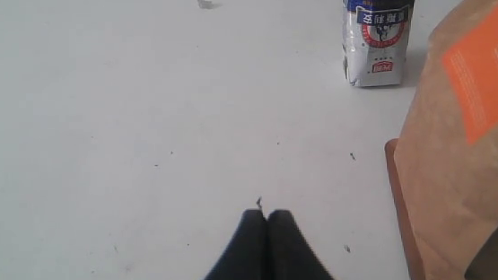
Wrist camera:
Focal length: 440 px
claw alignment to the blue-white carton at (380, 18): Right: 8.4 cm / up: 3.1 cm.
jaw tip to the brown pouch distance: 10.6 cm.
the blue-white carton approach-axis distance ahead of gripper: 22.5 cm.
